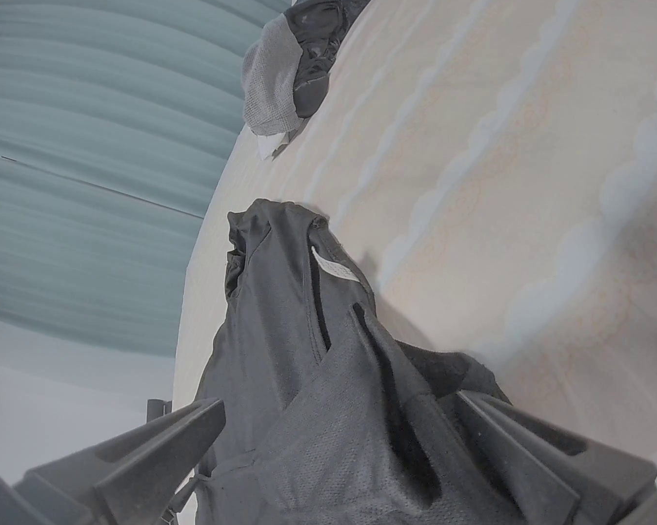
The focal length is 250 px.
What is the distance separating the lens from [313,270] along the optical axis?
20.5 centimetres

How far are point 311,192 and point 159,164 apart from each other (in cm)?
157.7

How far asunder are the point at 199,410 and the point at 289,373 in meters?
0.126

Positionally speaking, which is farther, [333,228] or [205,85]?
[205,85]

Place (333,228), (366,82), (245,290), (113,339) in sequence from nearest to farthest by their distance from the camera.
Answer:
(333,228) < (366,82) < (245,290) < (113,339)

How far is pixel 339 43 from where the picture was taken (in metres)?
0.339

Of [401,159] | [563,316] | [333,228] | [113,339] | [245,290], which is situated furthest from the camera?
[113,339]

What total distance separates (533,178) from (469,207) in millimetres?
33

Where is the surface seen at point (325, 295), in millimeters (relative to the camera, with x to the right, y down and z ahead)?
(-2, 25, 186)

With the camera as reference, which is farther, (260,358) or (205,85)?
(205,85)

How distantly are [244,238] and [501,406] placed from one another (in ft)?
1.284

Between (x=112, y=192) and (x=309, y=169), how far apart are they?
5.793 ft

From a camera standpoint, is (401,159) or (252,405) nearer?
(401,159)

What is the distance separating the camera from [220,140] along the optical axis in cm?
136.7

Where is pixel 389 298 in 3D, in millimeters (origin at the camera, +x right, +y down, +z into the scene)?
(35, 20, 140)

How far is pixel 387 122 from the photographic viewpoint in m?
0.185

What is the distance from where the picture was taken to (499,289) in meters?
0.091

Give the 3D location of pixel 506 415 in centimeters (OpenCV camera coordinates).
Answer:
(5.5, 4.7, 6.0)

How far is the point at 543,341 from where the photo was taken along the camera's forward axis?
0.232 ft

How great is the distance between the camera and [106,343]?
6.075ft

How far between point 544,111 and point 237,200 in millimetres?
607

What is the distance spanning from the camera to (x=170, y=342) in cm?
226.8

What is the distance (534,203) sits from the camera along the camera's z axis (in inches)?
3.36
